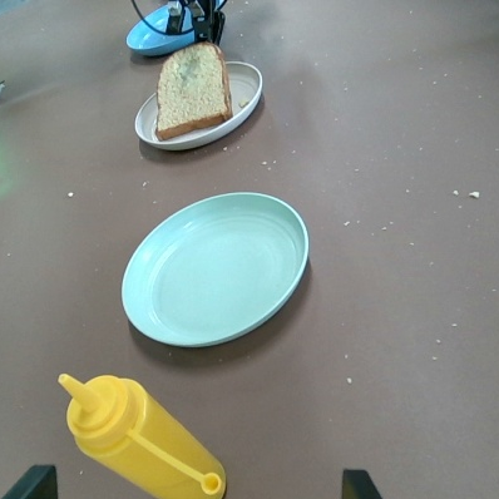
Would an arrow drawn from the gripper pointing toward the yellow squeeze bottle @ (120, 426) aim to the right or left?
=> Left.
Would the centre of the photo get closer to the yellow squeeze bottle @ (120, 426) if the yellow squeeze bottle @ (120, 426) were nudged slightly rightward?
=> Yes.
